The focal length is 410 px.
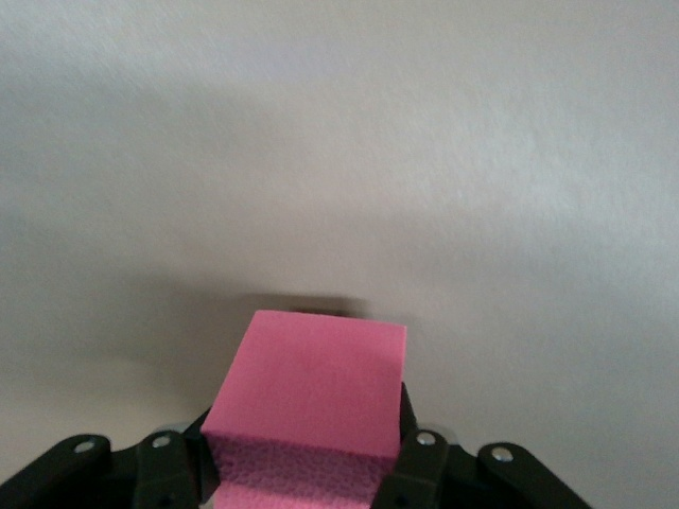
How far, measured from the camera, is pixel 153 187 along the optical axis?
166 millimetres

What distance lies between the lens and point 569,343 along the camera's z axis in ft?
0.644

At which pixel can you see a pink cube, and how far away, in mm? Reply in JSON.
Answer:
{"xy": [308, 403], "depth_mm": 122}

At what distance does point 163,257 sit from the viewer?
17.4 centimetres

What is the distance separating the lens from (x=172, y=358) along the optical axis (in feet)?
0.613

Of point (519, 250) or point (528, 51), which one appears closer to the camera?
point (528, 51)

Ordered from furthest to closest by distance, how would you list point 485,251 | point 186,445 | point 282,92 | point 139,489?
point 485,251 → point 282,92 → point 186,445 → point 139,489

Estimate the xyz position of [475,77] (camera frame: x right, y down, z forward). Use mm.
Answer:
(53, -72, 162)

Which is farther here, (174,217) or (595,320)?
(595,320)

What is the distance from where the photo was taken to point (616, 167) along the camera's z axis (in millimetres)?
174

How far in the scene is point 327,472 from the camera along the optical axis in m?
0.113

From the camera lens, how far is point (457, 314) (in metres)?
0.189

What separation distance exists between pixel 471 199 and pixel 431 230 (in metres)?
0.021

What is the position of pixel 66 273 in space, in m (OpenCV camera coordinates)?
(-0.118, 0.006, 0.174)

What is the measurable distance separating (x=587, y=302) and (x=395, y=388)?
11.7 cm

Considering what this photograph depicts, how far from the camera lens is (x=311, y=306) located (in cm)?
18.4

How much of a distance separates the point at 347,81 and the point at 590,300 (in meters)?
0.148

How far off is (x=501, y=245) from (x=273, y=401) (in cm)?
11.8
